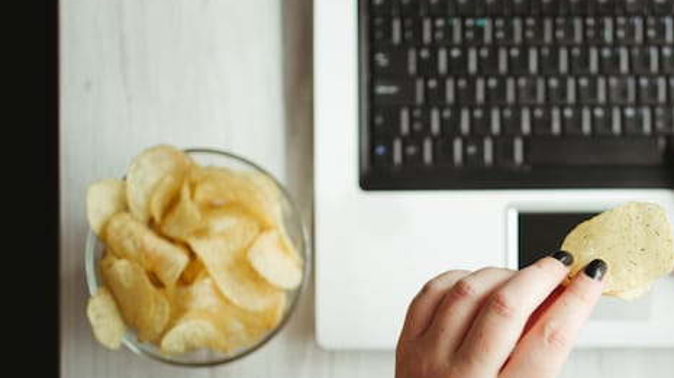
[request] From the camera, how far is the keyboard key at (596, 151) (millimeters)?
[reply] About 715 millimeters.
[request] From the camera, how far is the bowl of potato chips at (193, 257) (millimeters)?
[reply] About 661 millimeters.
[request] From the camera, how far is the black laptop keyboard at (584, 80) (millimeters)?
[reply] About 715 millimeters.
[request] From the camera, how far is the glass bowl at (290, 296) (millimeters)?
[reply] About 703 millimeters.
